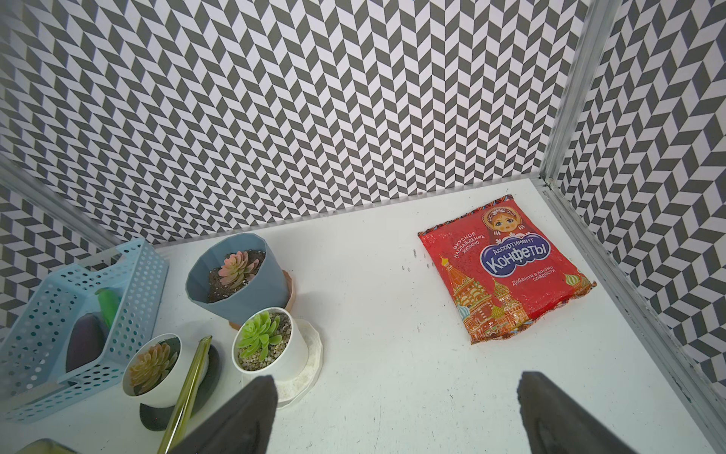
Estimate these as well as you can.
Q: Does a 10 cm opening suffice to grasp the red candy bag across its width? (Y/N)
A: N
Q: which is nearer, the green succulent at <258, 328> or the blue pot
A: green succulent
